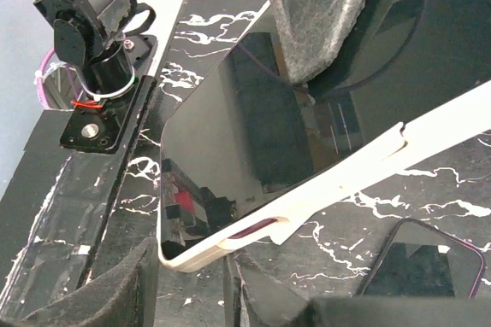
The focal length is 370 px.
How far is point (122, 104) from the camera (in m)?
0.444
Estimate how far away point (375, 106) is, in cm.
7.8
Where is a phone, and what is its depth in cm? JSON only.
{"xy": [427, 265], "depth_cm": 30.8}
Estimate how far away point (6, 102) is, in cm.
47.5
